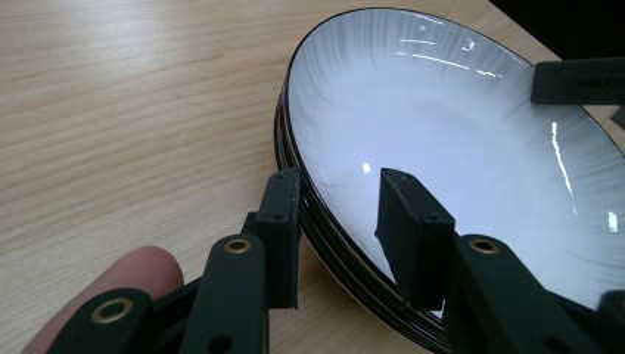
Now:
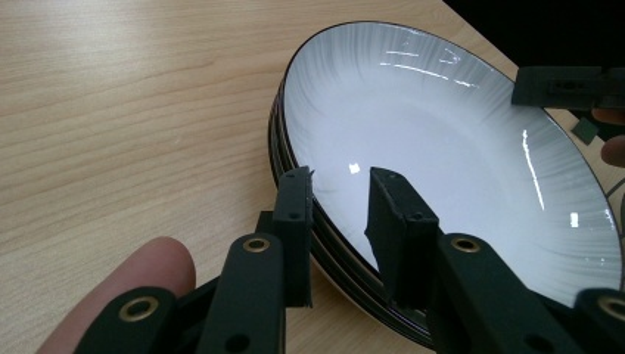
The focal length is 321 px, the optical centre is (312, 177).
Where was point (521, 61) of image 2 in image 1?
[553, 45]
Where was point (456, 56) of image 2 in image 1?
[478, 44]
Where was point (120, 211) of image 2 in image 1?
[124, 208]
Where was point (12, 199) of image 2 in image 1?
[19, 196]
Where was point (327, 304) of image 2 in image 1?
[338, 306]
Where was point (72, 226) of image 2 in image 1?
[77, 223]
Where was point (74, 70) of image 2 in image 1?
[82, 65]
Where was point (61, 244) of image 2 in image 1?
[65, 241]
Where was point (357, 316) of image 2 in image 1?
[369, 319]
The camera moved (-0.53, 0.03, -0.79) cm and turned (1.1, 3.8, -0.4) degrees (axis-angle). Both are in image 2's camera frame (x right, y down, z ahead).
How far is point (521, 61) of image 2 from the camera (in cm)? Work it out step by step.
Same point in image 1: (553, 45)
Lens distortion: small
With the camera's turn undone = (553, 45) rotated by (-1.1, -3.8, 0.4) degrees = (520, 59)
Shift in y = 59 - 61 = -2 px, too small to triangulate
Depth by eye ≈ 49.9 cm
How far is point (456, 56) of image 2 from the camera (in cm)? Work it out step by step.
Same point in image 1: (478, 44)
Lens distortion: small
With the camera's turn undone = (478, 44) rotated by (-1.1, -3.8, 0.4) degrees = (452, 56)
Shift in x = 452 - 456 = -4 px, too small to triangulate
Depth by eye ≈ 20.5 cm
